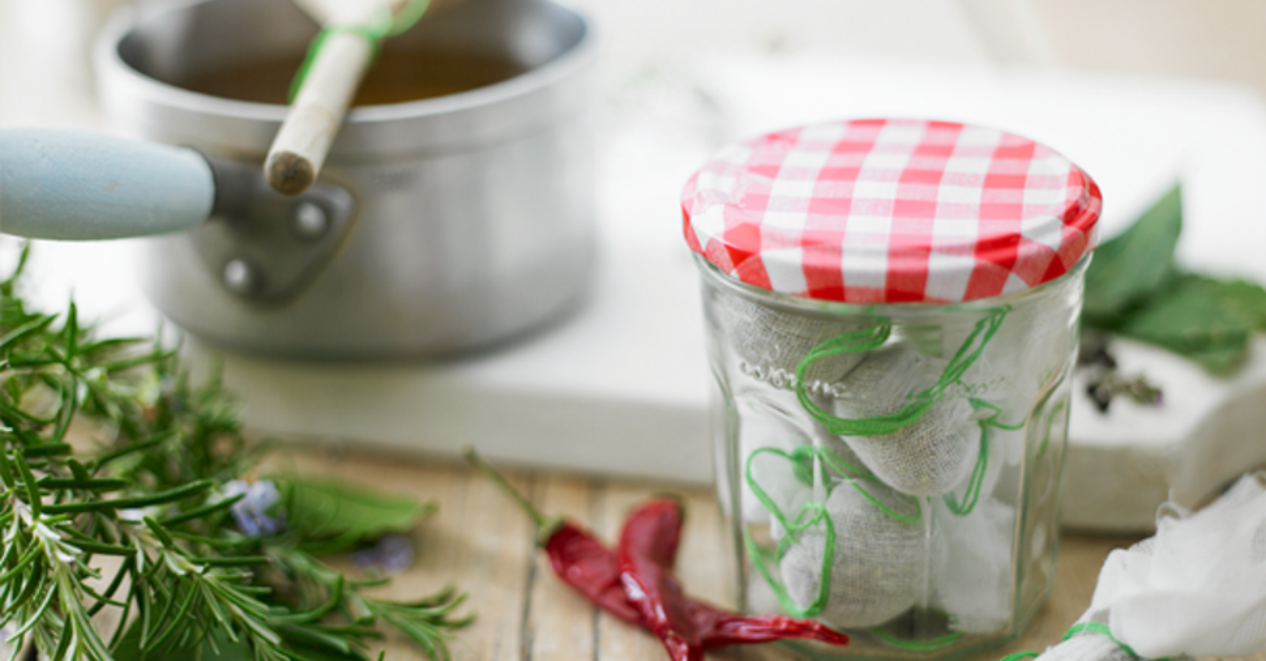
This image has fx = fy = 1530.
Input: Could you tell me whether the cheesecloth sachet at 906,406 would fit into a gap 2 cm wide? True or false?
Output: false
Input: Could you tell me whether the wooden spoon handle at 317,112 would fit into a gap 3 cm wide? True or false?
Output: true
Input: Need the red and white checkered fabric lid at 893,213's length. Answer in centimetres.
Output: About 8.1 cm.
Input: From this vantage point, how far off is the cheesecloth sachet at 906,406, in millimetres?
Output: It's 297 mm away.
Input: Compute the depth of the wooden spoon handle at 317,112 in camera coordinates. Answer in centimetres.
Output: Looks like 34.6 cm.
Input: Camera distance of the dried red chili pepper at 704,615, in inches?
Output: The depth is 13.4 in.
